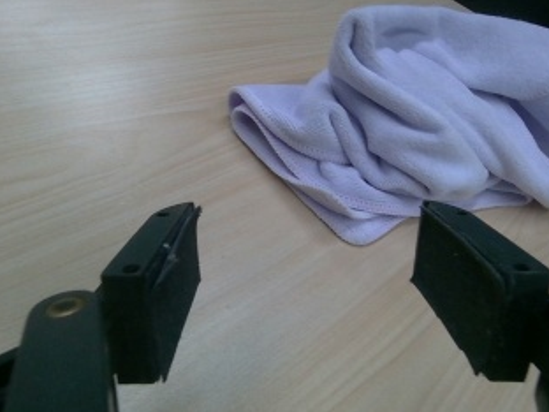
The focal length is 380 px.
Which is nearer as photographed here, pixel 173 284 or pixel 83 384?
pixel 83 384

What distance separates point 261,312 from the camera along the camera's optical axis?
0.168 m

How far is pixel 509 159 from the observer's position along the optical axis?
0.781 feet

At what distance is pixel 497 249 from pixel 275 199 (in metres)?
0.146

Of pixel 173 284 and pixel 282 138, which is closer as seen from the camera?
pixel 173 284

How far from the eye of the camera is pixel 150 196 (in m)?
0.192

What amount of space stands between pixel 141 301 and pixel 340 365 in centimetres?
11.8

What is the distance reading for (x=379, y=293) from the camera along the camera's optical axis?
7.58 inches

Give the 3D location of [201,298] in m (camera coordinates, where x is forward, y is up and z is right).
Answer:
(0.164, -0.040, -0.031)

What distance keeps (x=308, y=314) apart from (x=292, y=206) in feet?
0.208

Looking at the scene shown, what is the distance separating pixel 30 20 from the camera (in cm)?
26.2

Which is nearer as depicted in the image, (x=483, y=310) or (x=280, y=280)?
(x=483, y=310)

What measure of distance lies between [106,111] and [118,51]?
68 mm

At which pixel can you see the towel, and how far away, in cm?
(426, 117), 21.0 cm

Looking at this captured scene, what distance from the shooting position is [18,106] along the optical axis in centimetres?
20.7

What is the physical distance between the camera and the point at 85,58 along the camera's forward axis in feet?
0.820

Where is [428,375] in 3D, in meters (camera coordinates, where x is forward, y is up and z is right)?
(0.170, -0.076, 0.069)

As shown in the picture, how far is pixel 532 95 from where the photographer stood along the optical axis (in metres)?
0.243
